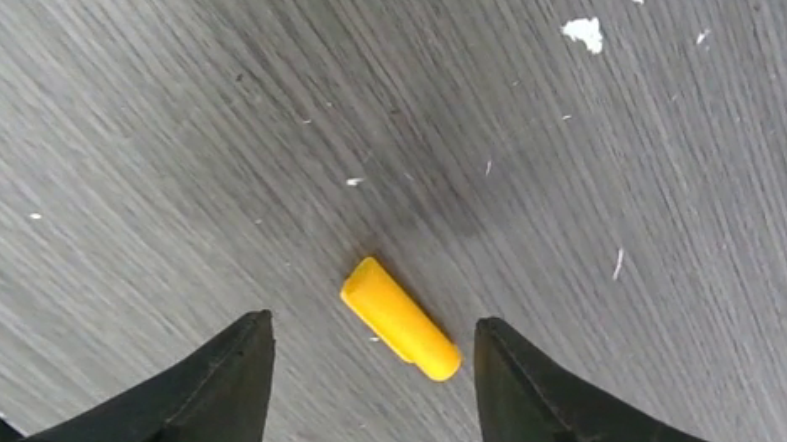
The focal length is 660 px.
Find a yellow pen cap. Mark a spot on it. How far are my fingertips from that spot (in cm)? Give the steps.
Where the fingertips would meet: at (371, 325), depth ≈ 14.9 cm
Yellow pen cap: at (402, 320), depth ≈ 17.5 cm
Forward = object depth - fingertip depth = 17.5 - 14.9 = 2.6 cm
Right of the fingertips ≈ 0.8 cm
Down from the fingertips ≈ 0.2 cm
Straight-line distance = √(forward² + right² + down²) = √(2.6² + 0.8² + 0.2²) = 2.7 cm
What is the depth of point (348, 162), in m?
0.16
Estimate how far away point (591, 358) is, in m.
0.20
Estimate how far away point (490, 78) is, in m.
0.15
